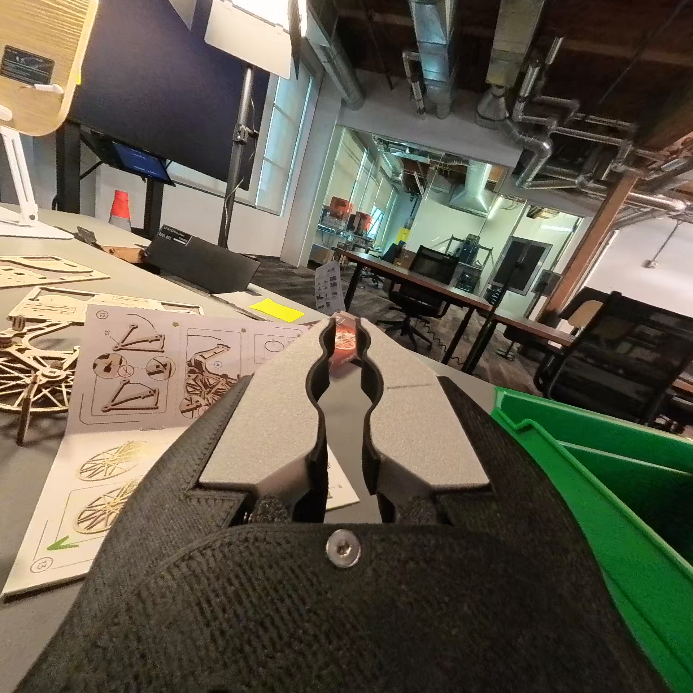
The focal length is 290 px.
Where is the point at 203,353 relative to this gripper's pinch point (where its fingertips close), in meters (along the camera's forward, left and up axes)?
(0.073, 0.111, -0.019)

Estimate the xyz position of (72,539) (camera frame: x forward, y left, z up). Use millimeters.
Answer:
(129, 122, -86)

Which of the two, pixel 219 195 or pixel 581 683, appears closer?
pixel 581 683

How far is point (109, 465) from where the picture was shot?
0.16 m

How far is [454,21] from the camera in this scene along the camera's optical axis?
2.70 m

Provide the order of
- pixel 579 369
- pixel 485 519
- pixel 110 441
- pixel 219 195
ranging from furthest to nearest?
pixel 219 195, pixel 579 369, pixel 110 441, pixel 485 519

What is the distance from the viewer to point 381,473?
0.07m

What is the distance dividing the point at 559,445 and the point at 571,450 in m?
0.09

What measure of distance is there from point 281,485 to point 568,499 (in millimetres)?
130

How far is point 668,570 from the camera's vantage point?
0.297 feet

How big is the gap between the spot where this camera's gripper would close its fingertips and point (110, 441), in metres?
0.16

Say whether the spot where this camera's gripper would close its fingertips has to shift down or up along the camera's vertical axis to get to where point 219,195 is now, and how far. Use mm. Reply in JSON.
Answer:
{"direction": "up", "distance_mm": 1972}

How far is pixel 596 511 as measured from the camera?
0.375 feet

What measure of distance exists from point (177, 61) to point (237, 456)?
2.15 m

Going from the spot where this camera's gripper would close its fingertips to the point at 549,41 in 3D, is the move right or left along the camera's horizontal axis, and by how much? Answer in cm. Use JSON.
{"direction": "right", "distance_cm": 195.7}

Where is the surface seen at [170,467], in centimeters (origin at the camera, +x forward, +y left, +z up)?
(6.8, 4.1, -2.8)

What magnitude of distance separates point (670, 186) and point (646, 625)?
5.59m

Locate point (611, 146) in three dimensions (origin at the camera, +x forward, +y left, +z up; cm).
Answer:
(384.2, -350.3, 264.0)

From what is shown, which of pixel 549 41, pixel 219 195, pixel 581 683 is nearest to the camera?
pixel 581 683

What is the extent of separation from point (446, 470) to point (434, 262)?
325.1 centimetres

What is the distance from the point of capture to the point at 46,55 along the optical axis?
0.39 metres

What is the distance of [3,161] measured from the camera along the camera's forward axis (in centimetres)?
198.6

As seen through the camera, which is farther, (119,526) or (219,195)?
(219,195)

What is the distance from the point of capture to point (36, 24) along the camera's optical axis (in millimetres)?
384

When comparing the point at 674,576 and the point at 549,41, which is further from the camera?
the point at 549,41

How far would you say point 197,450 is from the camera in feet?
0.24

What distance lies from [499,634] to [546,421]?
18.7 centimetres
